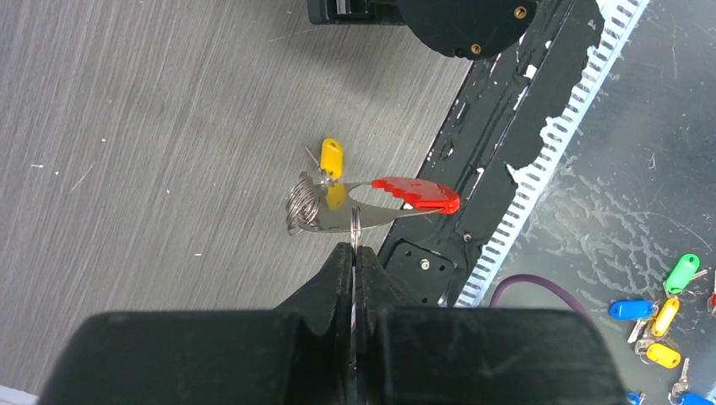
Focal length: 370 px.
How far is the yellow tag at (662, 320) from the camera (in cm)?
42.3
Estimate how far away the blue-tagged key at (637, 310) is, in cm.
41.9
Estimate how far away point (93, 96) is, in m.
0.33
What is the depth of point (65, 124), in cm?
33.4
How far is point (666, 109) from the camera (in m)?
0.37
